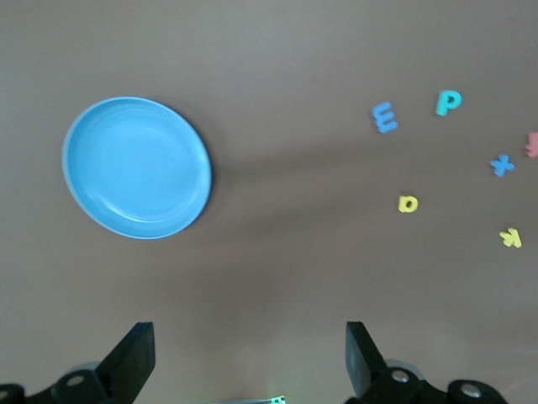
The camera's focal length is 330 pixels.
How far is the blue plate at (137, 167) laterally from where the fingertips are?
For the blue plate at (137, 167): 7.1 in left.

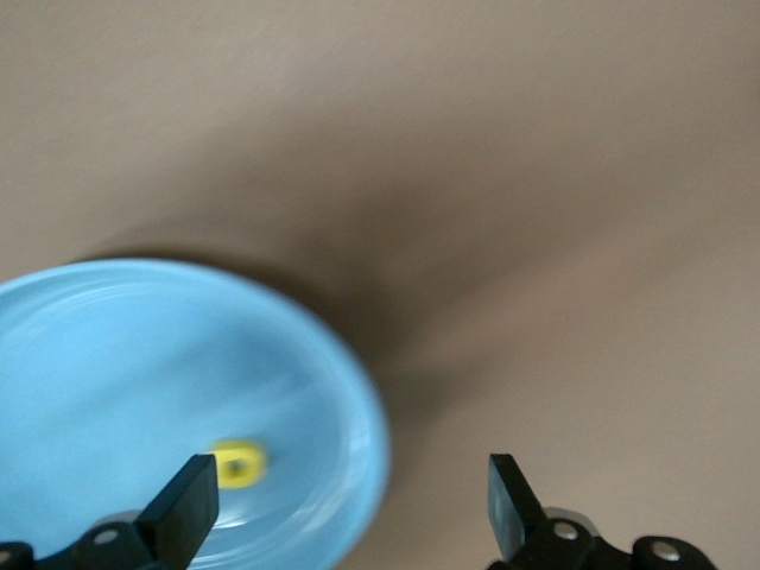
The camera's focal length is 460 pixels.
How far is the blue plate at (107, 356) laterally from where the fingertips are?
For the blue plate at (107, 356): 4.3 in left.

